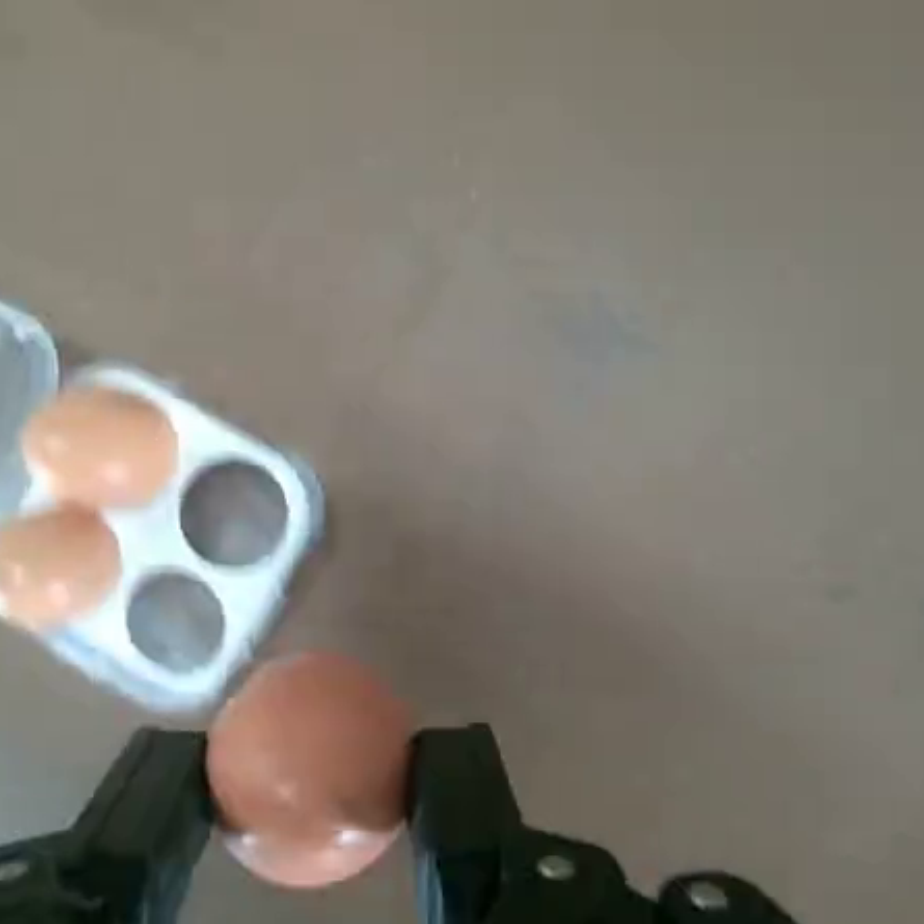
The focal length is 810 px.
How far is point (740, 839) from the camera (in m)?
0.30
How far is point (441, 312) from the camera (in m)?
0.29
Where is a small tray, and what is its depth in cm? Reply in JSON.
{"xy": [266, 545], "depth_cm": 30.9}
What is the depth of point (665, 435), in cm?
28.7
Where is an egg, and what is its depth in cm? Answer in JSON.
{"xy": [310, 763], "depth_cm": 12.3}
